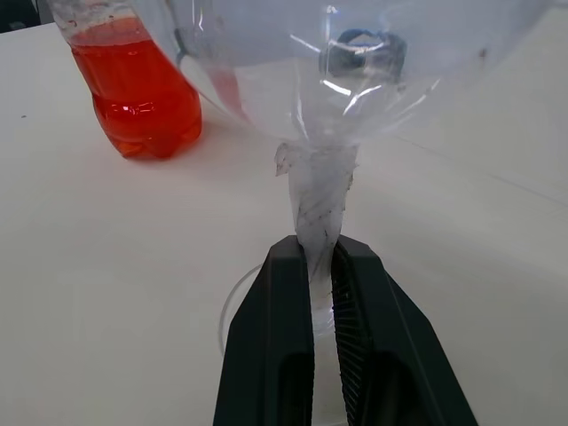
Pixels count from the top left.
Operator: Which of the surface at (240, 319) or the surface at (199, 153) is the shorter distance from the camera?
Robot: The surface at (240, 319) sits closer.
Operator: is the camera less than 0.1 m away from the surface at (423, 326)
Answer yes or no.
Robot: Yes
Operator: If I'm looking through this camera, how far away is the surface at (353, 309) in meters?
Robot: It's about 0.068 m away.
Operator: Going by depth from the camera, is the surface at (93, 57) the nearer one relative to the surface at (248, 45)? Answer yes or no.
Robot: No
